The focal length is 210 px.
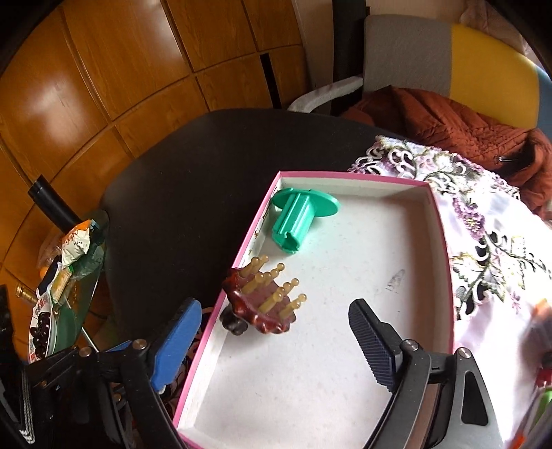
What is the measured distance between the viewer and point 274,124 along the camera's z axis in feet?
1.41

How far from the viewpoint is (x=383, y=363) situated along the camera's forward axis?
0.218 ft

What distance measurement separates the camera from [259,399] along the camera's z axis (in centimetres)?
13.6

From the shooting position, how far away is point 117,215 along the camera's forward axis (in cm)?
38.6

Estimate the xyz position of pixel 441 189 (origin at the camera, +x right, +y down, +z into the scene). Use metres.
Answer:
(0.224, -0.070, 0.213)

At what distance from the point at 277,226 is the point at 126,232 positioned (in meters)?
0.31

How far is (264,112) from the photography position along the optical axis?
49.8 centimetres

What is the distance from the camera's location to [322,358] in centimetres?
14.7

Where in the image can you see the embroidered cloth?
(482,228)

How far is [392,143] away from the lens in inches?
10.33

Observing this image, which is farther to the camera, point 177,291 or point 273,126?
point 273,126

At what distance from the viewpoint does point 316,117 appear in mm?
409

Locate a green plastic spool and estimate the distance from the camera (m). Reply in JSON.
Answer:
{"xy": [296, 217], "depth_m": 0.197}

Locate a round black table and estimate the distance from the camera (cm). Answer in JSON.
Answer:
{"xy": [193, 180], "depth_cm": 35.9}

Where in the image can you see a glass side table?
[69,294]

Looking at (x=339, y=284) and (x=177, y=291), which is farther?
(x=177, y=291)

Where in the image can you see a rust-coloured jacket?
(448, 124)

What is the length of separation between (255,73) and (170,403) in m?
1.21

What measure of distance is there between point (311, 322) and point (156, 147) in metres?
0.70

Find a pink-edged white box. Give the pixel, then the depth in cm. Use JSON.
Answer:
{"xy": [363, 183], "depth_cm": 22.4}

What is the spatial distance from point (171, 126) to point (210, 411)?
0.91 m

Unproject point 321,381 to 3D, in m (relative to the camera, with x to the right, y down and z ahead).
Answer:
(0.036, 0.108, 0.136)

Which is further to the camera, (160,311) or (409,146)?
(409,146)
